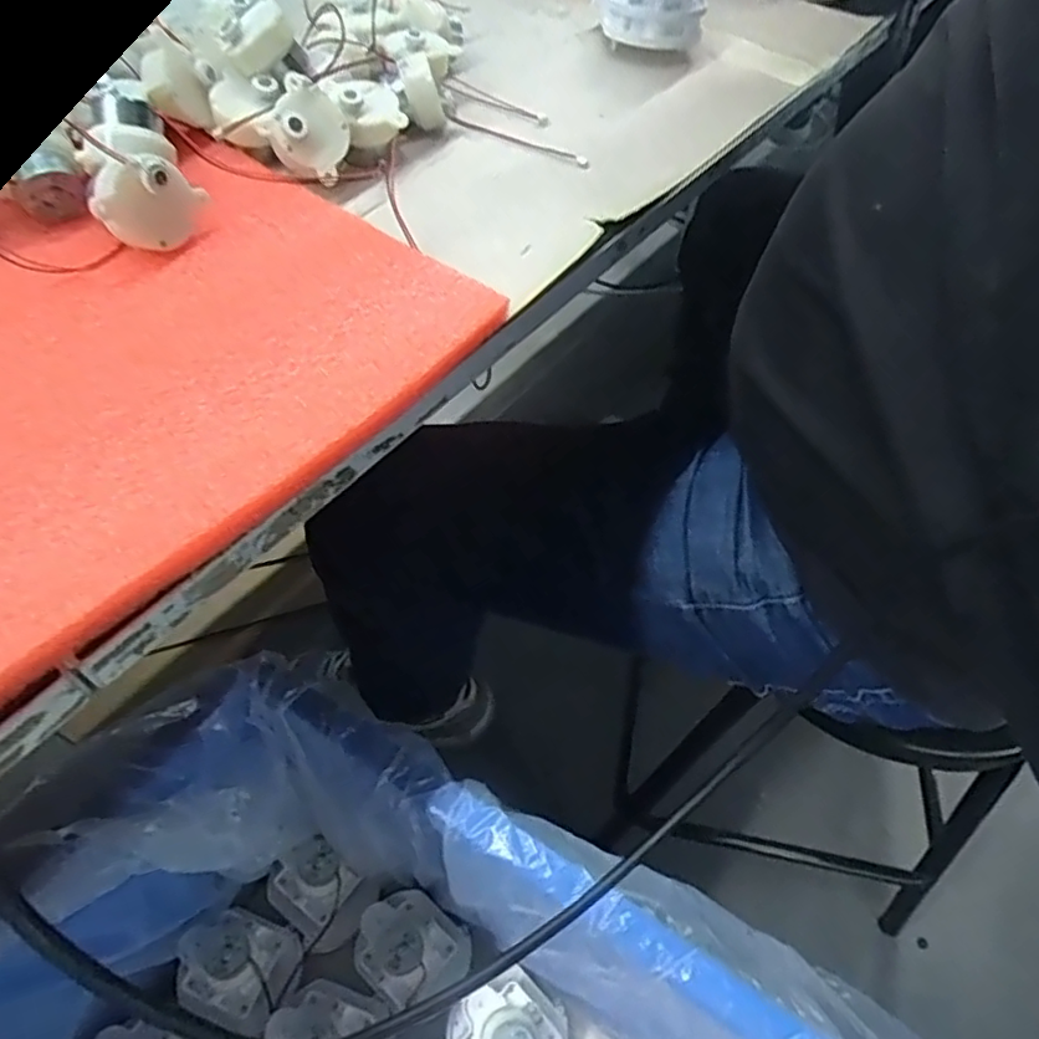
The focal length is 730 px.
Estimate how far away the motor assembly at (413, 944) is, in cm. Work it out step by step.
Edge pixels: (359, 974), (453, 919)
Actual size ≈ 6.5 cm
Size in pixels = √((453 − 359)² + (974 − 919)²) = 109 px
Distance = focal length × actual size ÷ size in pixels = 730 × 6.5 ÷ 109 = 43.5 cm
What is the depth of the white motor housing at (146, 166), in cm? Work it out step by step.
Edge pixels: (87, 94), (180, 247)
Actual size ≈ 6.3 cm
Size in pixels = √((180 − 87)² + (247 − 94)²) = 179 px
Distance = focal length × actual size ÷ size in pixels = 730 × 6.3 ÷ 179 = 25.7 cm
